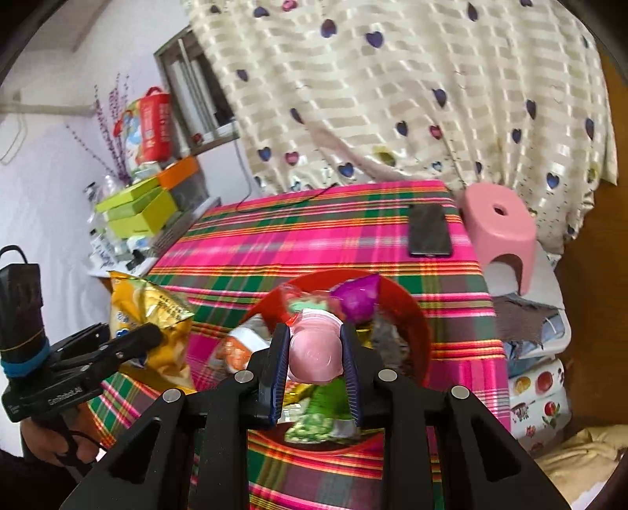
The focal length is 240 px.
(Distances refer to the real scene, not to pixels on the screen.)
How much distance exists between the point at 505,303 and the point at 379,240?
415mm

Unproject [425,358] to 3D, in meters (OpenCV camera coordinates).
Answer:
(0.103, 0.085, 0.194)

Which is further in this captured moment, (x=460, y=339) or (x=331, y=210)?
(x=331, y=210)

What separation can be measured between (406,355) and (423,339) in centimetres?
2.3

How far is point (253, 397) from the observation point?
0.231ft

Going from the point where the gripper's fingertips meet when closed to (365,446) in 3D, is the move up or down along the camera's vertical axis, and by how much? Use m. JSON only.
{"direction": "down", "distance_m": 0.106}

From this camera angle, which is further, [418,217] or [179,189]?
[179,189]

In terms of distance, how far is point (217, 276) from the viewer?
0.461 metres

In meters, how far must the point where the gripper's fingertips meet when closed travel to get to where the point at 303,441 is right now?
0.127

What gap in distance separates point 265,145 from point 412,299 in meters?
0.617

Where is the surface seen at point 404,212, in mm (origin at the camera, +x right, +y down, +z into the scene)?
(186, -111, 466)

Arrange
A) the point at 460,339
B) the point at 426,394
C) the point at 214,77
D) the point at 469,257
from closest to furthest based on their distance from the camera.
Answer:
1. the point at 426,394
2. the point at 460,339
3. the point at 469,257
4. the point at 214,77

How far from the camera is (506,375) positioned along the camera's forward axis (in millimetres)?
180

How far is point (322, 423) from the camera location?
0.177m

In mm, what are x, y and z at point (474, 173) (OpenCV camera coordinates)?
(488, -283, 574)

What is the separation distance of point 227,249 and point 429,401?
0.533m

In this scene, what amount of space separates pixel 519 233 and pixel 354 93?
21.26 inches

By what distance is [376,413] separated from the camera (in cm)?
6.5

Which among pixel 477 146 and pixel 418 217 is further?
pixel 477 146

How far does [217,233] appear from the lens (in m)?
0.622

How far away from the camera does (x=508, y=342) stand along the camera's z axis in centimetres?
42.3

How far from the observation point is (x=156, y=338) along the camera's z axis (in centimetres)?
14.5

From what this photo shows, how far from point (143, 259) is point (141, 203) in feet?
0.612

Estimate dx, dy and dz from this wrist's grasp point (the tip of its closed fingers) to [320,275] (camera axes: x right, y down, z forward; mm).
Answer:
(8, -25, 180)

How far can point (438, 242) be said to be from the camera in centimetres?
35.8

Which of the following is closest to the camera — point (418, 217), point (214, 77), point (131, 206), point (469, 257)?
point (469, 257)

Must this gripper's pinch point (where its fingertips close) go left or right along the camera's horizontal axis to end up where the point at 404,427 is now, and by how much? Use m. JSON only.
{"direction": "right", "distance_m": 0.024}
